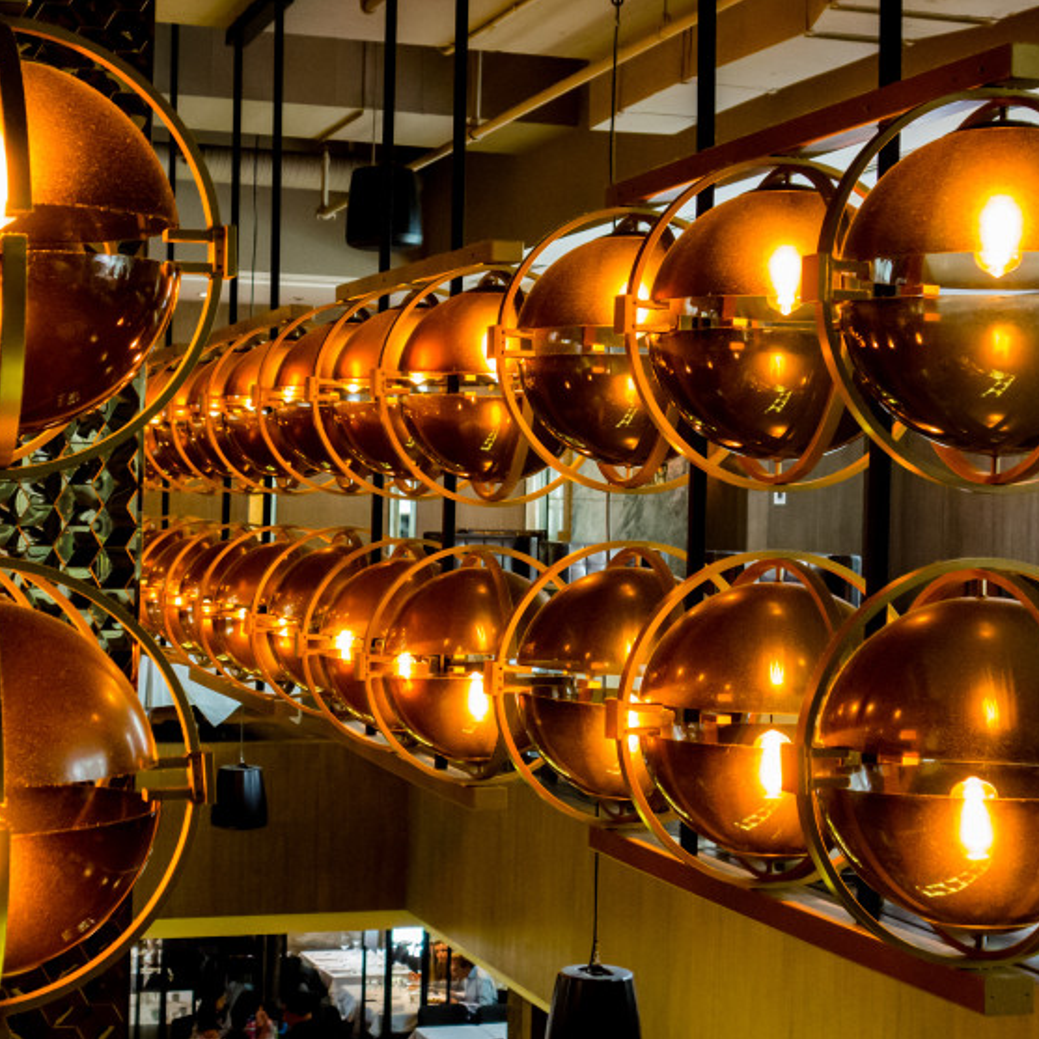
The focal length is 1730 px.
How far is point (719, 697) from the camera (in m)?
1.73
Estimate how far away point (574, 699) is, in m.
2.08
